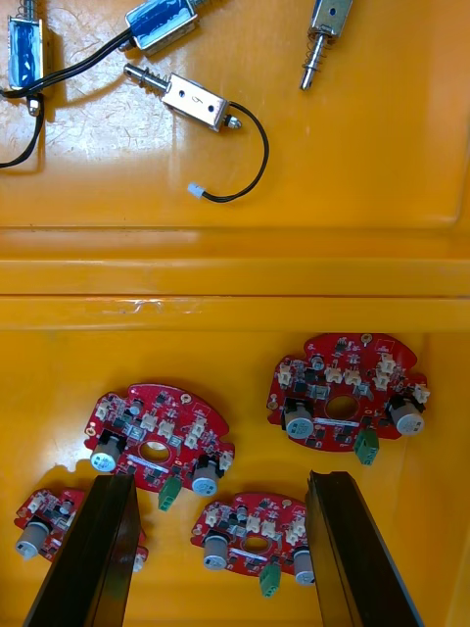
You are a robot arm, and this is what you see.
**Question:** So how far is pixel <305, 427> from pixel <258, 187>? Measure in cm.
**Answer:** 13.7 cm

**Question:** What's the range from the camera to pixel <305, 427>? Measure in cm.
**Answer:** 22.0 cm

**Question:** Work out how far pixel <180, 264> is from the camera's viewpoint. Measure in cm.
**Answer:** 15.1 cm

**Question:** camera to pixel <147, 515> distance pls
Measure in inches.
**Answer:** 10.6 in

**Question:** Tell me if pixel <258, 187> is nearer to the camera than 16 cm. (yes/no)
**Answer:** no

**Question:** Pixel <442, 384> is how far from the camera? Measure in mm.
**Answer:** 214 mm

